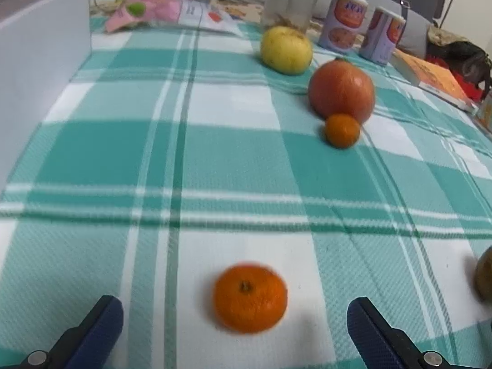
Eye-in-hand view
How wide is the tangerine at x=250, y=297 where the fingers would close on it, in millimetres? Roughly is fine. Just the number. 33
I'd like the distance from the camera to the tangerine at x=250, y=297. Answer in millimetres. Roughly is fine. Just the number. 112
